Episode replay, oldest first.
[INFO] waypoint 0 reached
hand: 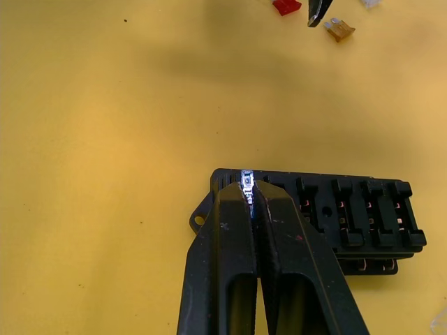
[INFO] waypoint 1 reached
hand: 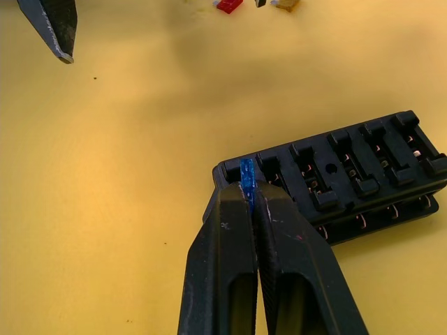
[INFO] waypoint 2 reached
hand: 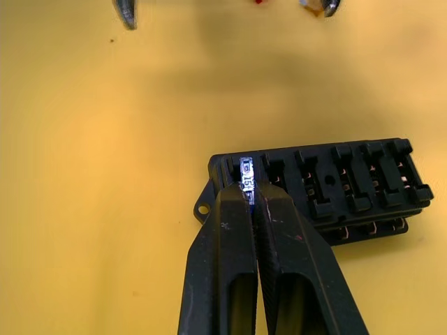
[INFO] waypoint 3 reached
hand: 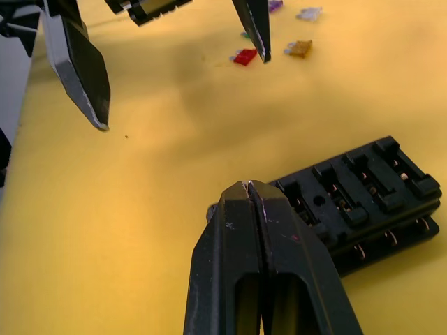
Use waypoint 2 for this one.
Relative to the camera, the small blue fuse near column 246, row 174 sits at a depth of 101 mm.
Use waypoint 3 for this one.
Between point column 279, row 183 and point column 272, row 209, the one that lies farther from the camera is point column 279, row 183.
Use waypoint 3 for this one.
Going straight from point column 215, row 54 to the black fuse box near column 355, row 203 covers 175 mm.
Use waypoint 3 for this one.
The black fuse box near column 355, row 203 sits 109 mm from the camera.
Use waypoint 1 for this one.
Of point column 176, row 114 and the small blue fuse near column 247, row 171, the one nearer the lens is the small blue fuse near column 247, row 171.
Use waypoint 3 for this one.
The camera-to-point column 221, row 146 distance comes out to 171 mm.
